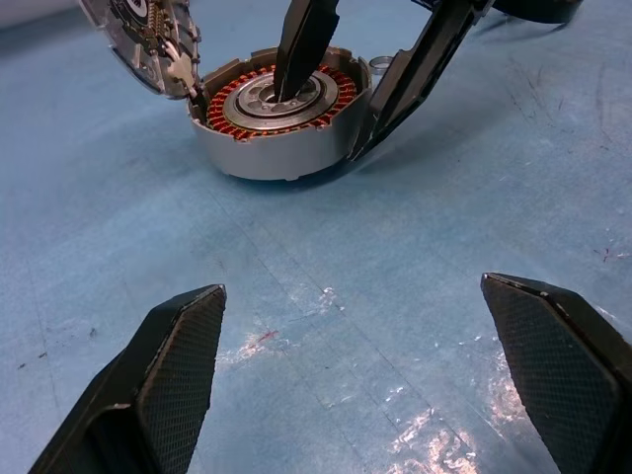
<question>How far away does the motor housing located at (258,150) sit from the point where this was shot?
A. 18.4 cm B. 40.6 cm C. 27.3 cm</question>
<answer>A. 18.4 cm</answer>
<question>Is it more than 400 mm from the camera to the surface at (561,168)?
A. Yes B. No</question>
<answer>B. No</answer>
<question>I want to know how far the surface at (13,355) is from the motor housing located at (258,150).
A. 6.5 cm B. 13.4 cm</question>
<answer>B. 13.4 cm</answer>
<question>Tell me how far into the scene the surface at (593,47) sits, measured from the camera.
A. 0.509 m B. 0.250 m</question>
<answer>B. 0.250 m</answer>
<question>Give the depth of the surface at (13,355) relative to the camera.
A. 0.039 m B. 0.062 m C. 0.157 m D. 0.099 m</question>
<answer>C. 0.157 m</answer>
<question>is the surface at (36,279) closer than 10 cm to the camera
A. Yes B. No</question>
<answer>B. No</answer>
